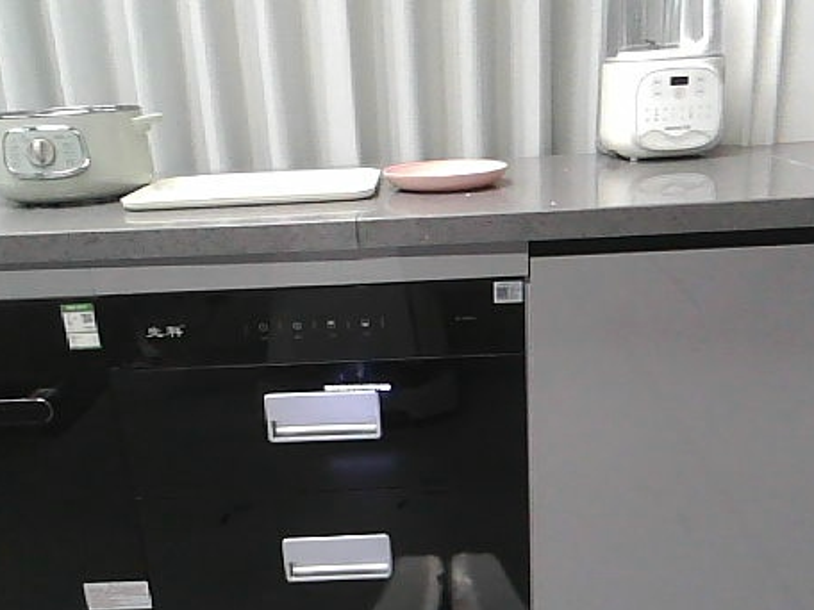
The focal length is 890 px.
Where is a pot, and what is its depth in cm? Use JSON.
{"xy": [61, 154], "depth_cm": 130.8}
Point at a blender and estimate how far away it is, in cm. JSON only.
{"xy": [657, 81], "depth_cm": 148.1}
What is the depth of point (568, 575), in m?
1.346
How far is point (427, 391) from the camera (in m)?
1.255
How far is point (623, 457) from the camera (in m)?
1.276
